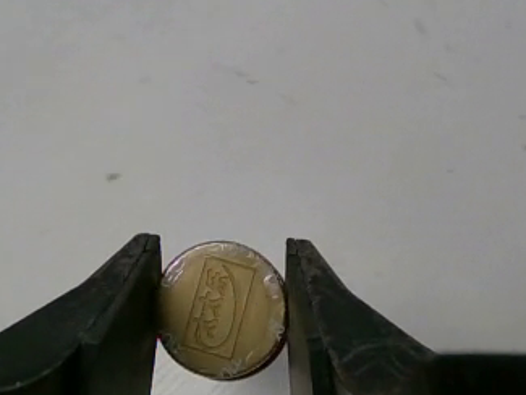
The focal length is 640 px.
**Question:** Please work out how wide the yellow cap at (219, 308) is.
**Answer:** 2.6 cm

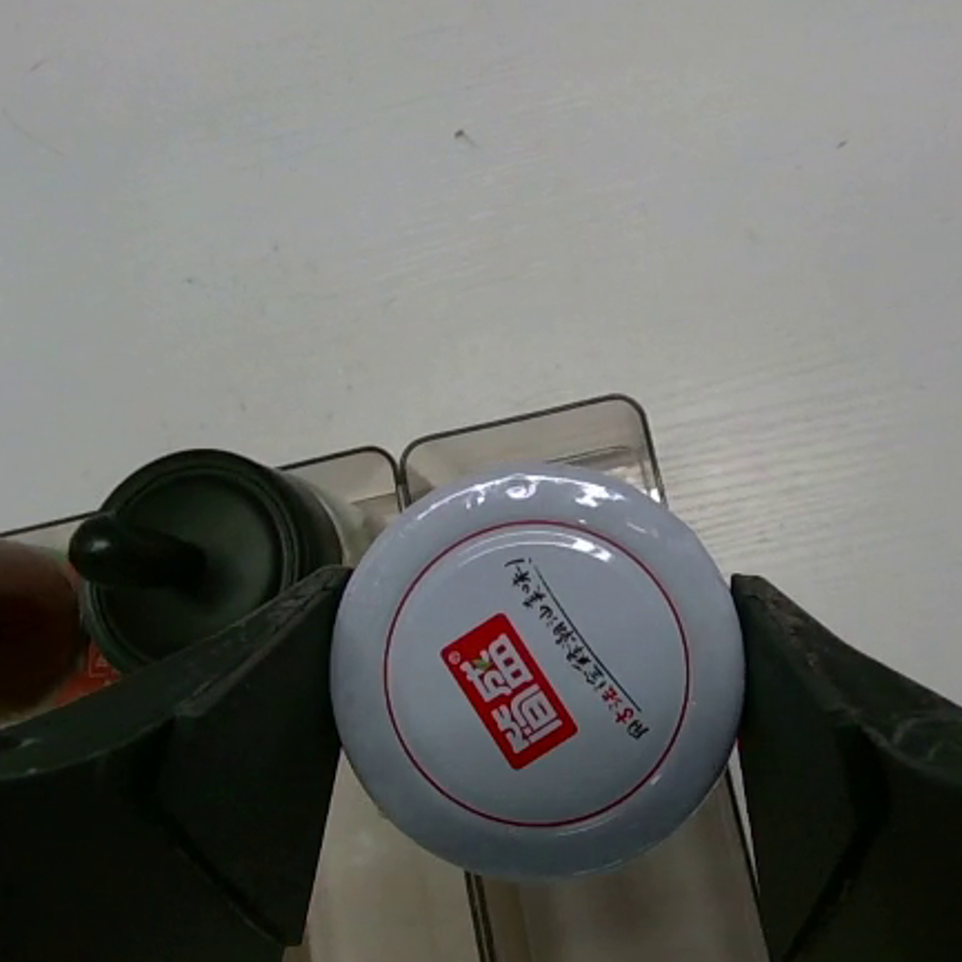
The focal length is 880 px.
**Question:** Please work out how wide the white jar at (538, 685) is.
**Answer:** 6.0 cm

